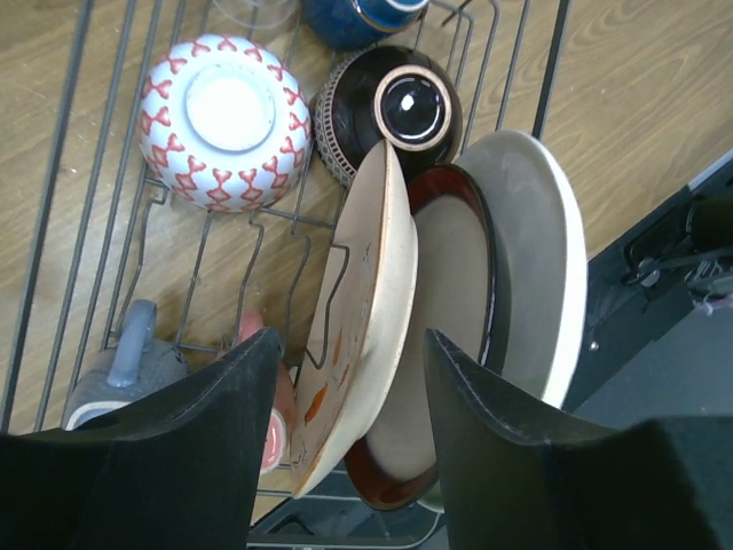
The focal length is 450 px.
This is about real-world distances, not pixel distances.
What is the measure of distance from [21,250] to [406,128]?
0.895 feet

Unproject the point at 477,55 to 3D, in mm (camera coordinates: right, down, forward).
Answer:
(94, -196, 389)

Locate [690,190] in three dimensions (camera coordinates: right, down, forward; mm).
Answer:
(349, -98, 482)

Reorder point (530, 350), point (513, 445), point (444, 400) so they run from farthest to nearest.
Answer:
point (530, 350), point (444, 400), point (513, 445)

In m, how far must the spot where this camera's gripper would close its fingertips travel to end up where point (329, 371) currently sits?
0.129

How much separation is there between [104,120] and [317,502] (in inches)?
13.19

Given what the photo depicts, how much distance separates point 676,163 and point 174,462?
1.839 ft

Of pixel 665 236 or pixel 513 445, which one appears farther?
pixel 665 236

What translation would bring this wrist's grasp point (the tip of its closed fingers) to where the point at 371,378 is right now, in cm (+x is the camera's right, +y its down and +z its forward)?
(0.7, 2.3, 4.2)

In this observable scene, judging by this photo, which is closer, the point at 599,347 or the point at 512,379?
the point at 512,379

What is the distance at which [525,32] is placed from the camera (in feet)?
1.314

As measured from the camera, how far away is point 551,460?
4.5cm

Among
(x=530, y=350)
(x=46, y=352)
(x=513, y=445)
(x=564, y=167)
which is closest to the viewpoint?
(x=513, y=445)

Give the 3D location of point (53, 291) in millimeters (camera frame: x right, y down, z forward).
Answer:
(-222, 8, 311)

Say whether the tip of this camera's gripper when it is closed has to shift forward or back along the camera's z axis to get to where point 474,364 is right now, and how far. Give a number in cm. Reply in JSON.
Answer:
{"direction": "back", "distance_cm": 4.3}

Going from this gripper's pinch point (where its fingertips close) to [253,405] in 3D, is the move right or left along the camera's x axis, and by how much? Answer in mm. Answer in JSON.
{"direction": "left", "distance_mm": 22}

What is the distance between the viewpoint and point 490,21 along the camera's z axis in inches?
15.31

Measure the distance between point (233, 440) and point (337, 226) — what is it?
0.862ft

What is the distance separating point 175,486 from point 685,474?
0.211 ft

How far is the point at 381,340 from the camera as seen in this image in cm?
19.0

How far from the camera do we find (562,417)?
0.247 feet

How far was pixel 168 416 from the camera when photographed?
7.7 centimetres

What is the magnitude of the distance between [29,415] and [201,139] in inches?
9.26

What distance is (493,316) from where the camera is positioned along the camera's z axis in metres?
0.184

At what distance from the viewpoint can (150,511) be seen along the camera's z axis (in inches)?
2.40

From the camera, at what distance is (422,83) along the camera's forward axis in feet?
0.941

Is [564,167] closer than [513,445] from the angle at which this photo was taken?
No
